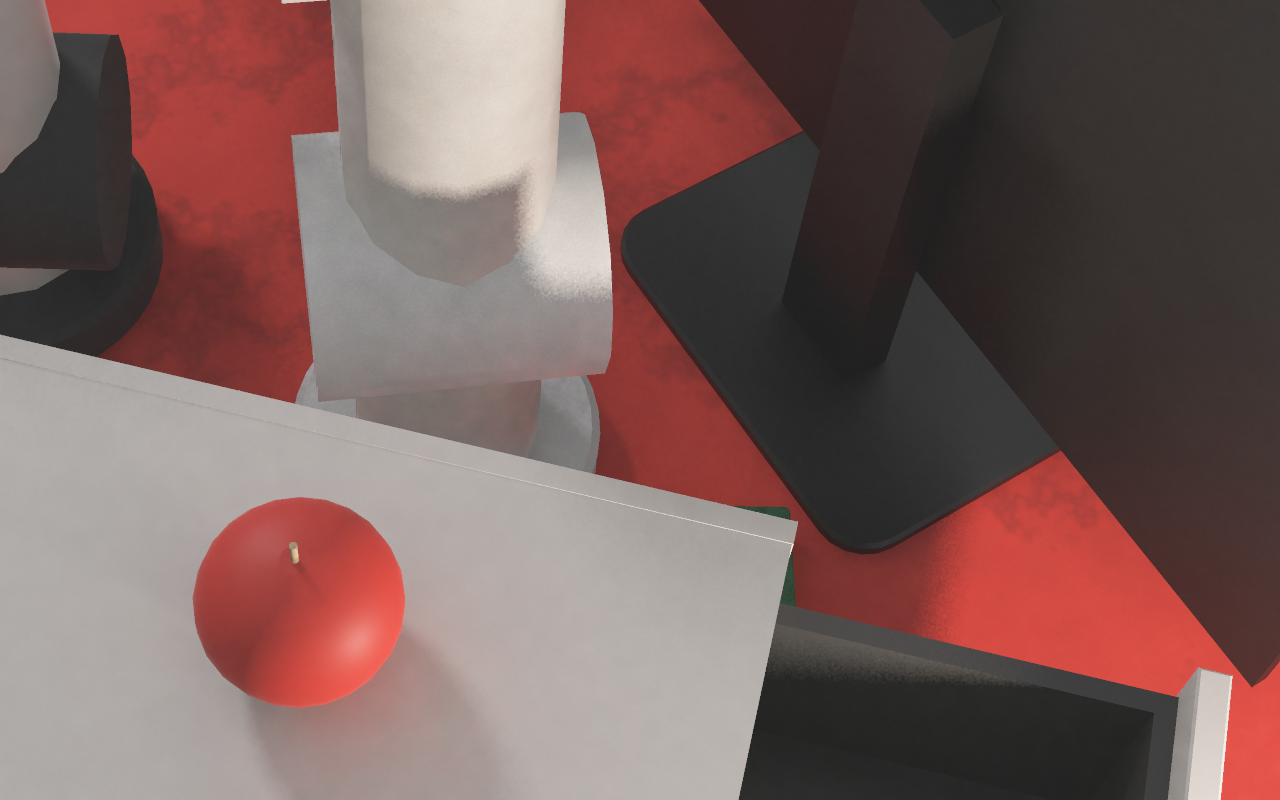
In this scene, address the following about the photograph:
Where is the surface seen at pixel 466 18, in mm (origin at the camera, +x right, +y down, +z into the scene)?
(-59, -129, 771)

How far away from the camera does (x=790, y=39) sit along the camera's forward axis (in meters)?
1.067

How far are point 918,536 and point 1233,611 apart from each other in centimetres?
18.3

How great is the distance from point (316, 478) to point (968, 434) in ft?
1.428

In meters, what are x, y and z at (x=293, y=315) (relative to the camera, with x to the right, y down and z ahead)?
(-0.172, -0.042, 1.130)

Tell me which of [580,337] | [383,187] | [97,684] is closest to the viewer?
[97,684]

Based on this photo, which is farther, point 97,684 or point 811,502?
point 811,502

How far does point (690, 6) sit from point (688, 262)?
0.173m

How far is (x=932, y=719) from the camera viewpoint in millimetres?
840

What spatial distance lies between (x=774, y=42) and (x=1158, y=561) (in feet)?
0.994

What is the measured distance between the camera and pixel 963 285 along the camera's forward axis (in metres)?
1.031

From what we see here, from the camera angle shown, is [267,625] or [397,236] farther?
[397,236]

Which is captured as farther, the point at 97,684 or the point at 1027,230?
the point at 1027,230

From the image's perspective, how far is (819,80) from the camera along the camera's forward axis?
1.061 m

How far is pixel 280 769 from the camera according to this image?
2.374 ft

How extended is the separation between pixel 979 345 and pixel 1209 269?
0.195 meters

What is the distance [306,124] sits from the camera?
118.8 cm

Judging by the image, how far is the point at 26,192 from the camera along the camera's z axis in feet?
3.294

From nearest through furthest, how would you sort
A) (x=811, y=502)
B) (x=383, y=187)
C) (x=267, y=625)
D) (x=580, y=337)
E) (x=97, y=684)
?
1. (x=267, y=625)
2. (x=97, y=684)
3. (x=383, y=187)
4. (x=580, y=337)
5. (x=811, y=502)

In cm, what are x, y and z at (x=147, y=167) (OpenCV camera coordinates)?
(-25.2, -11.9, 116.7)

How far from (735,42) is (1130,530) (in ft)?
1.018

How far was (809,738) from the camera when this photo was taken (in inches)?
34.67

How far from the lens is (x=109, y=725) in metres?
0.726
